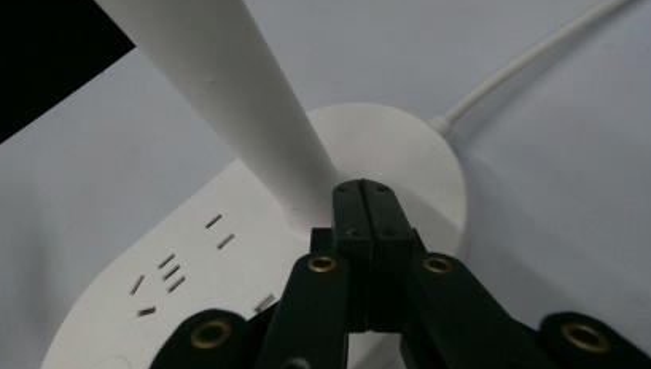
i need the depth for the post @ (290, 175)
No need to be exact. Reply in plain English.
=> 0.10 m from the camera.
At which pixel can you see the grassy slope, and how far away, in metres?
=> There isn't a grassy slope in this view.
